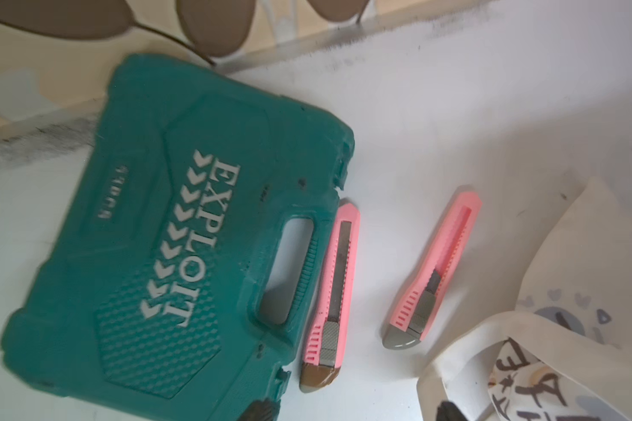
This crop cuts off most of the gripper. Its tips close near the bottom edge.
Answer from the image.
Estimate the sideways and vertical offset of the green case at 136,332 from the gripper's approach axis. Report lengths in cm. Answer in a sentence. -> The alignment correction needed for the green case at 136,332 in the end effector's frame is 15.1 cm to the left and 4.8 cm down.
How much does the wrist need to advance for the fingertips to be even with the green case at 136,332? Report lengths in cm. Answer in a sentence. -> The remaining forward travel before the fingers are even with the green case at 136,332 is 9.2 cm.
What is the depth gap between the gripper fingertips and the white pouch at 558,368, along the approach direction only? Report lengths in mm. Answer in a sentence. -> The white pouch at 558,368 lies ahead of the gripper tips, along the gripper axis, by 56 mm.
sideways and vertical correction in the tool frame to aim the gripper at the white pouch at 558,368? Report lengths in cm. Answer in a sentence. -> The in-plane displacement from the gripper axis to the white pouch at 558,368 amounts to 11.8 cm to the right and 4.1 cm down.
